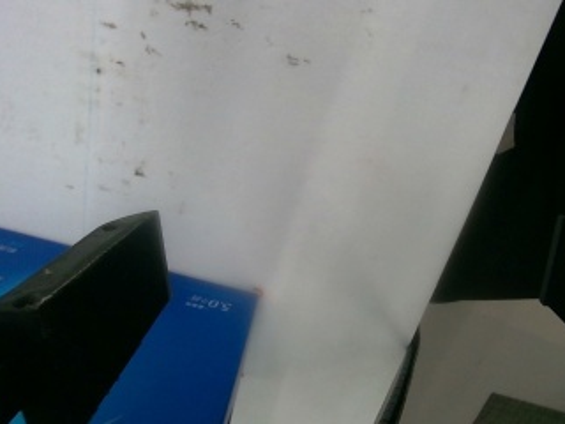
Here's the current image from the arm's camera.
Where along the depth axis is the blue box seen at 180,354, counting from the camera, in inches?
Approximately 10.0 in
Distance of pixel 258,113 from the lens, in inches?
Approximately 11.1 in
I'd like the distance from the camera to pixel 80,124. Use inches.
Approximately 11.7 in
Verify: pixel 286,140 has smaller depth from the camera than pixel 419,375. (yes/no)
Yes
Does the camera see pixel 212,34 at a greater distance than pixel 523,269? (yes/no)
No
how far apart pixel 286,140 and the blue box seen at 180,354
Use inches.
Approximately 6.4 in
